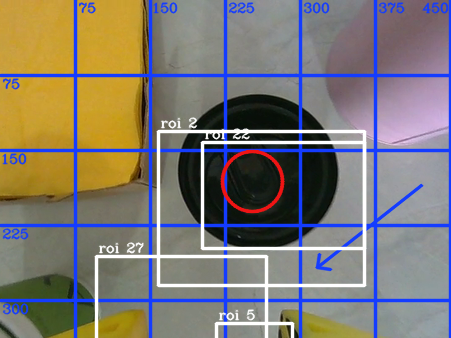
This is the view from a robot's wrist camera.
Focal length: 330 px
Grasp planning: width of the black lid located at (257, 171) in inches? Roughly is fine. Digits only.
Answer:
4
